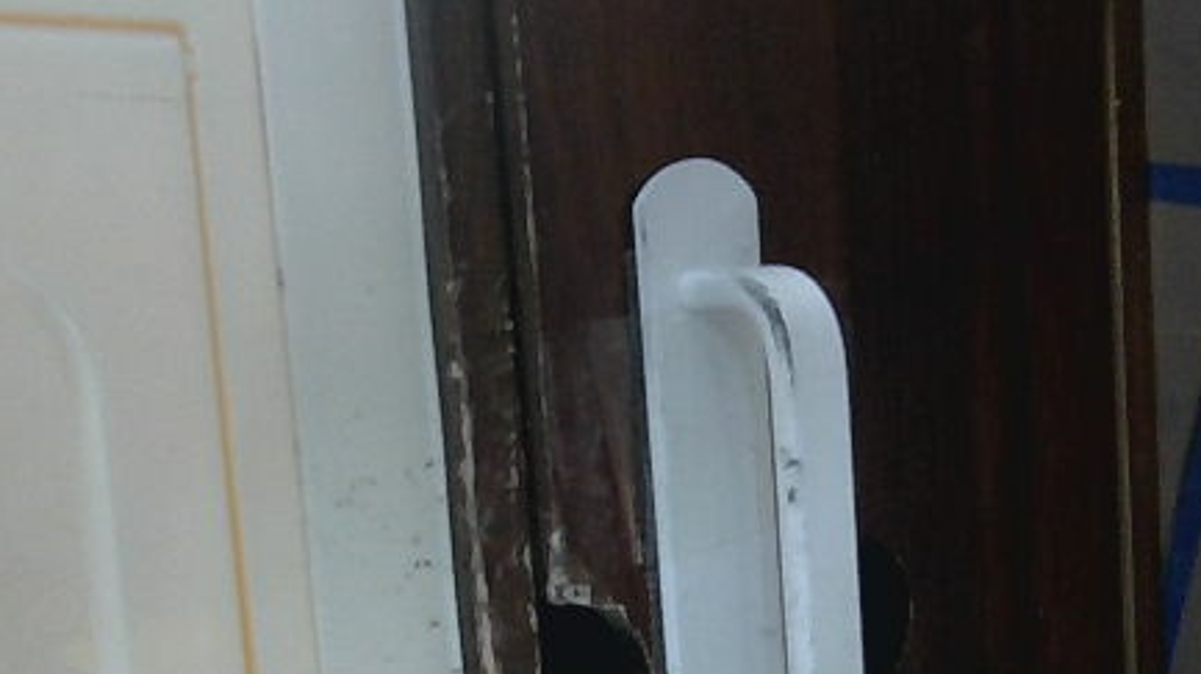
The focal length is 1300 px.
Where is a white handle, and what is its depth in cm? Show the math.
Location: (755, 539)
Edges: (667, 659), (858, 647)
Size in the image = sqrt((858 - 667)^2 + (659 - 647)^2) = 191 px
True size: about 3.8 cm
Distance = focal length * true size / size in the image = 1300 * 3.8 / 191 = 25.9 cm
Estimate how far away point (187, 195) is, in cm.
21.2
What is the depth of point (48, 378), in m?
0.20
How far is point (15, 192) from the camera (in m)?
0.20
